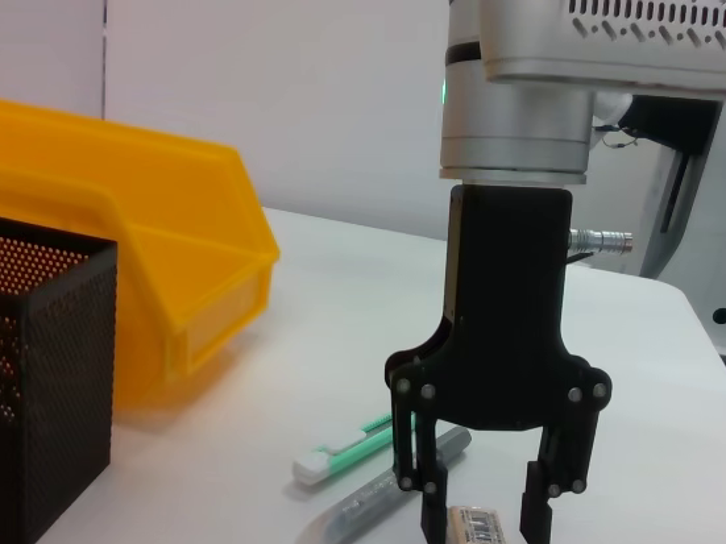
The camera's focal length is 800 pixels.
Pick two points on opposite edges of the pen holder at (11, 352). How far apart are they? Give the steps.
Real span ≈ 12.7 cm
Edges: (39, 227), (39, 536)
Apparent span = 536 − 227 = 309 px
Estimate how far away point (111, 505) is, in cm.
34.9
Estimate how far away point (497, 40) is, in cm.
23.2
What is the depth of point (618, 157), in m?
2.28
